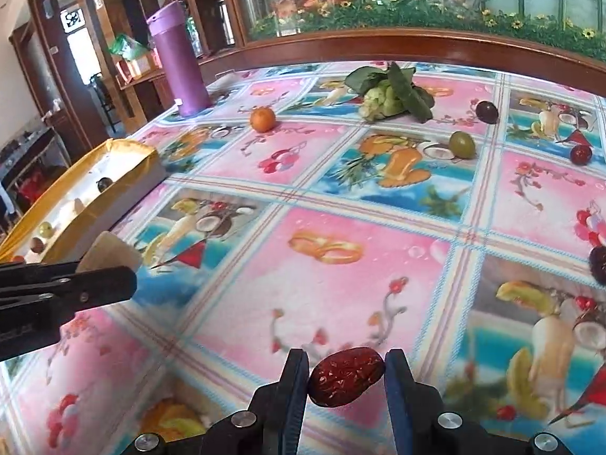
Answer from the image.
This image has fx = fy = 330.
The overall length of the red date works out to 3.0cm.
